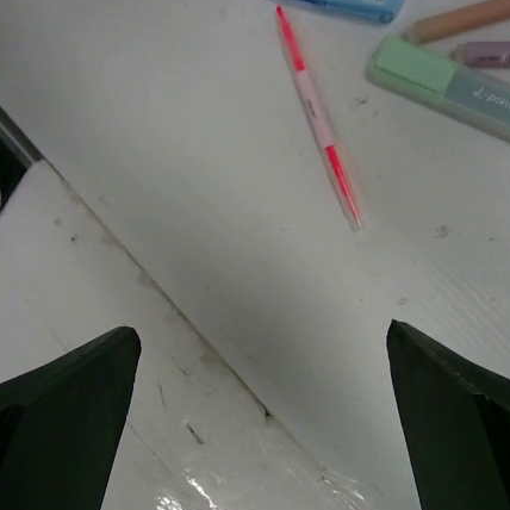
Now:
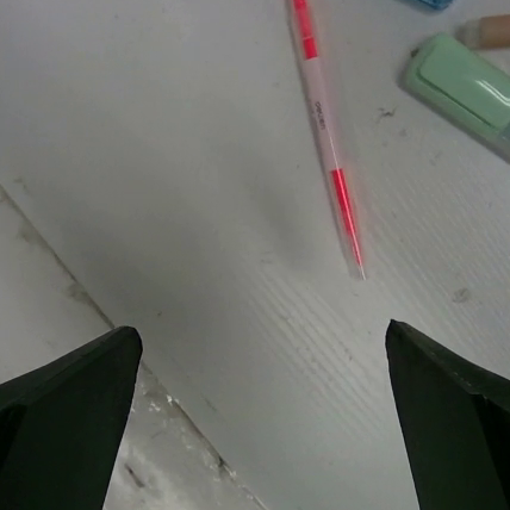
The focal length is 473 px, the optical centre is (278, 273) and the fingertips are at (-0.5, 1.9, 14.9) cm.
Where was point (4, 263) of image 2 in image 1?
[90, 264]
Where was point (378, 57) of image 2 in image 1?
[349, 63]
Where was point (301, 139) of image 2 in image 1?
[300, 130]
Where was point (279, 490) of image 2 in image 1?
[317, 432]
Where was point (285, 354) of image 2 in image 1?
[308, 306]
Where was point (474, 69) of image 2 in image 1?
[415, 55]
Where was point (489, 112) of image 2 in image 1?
[431, 82]
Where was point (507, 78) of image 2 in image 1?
[440, 57]
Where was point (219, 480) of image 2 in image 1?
[266, 430]
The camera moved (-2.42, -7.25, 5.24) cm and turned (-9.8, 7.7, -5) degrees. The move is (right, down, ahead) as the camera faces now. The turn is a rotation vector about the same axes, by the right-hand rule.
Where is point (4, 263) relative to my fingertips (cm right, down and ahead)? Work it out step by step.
In image 1: (90, 264)
Lens distortion: small
Without the rotation = (90, 264) rotated by (9.8, -7.7, 5) degrees = (12, 158)
Parallax in y = 158 - 263 = -105 px
Pixels from centre = 158 - 273 = -115 px
Depth = (focal length * move down - pixels from centre * move ahead) / parallax = (473 * (-7.25) - (-115) * 5.24) / (-105) = (-3429.25 - (-602.6)) / (-105) = -2826.65 / (-105) = 26.9 cm
Right of the camera ≈ -15.8 cm
Down from the camera ≈ -0.6 cm
Offset = (right, down, depth) - fingertips = (-15.8, -0.6, 26.9) - (-0.5, 1.9, 14.9) = (-15.3, -2.5, 12.0) cm
Between the fingers? no
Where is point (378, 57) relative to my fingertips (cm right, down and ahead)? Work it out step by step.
In image 1: (349, 63)
Lens distortion: small
Without the rotation = (349, 63) rotated by (9.8, -7.7, 5) degrees = (312, -34)
Parallax in y = -34 - 57 = -91 px
Pixels from centre = -34 - 273 = -307 px
Depth = (focal length * move down - pixels from centre * move ahead) / parallax = (473 * (-7.25) - (-307) * 5.24) / (-91) = (-3429.25 - (-1608.68)) / (-91) = -1820.57 / (-91) = 20.0 cm
Right of the camera = (x - centre x) * depth / focal length = (378 - 278) * 20.0 / 473 = 4.2 cm
Down from the camera = (y - centre y) * depth / focal length = (57 - 273) * 20.0 / 473 = -9.1 cm
Offset = (right, down, depth) - fingertips = (4.2, -9.1, 20.0) - (-0.5, 1.9, 14.9) = (4.7, -11.0, 5.1) cm
Between the fingers? no
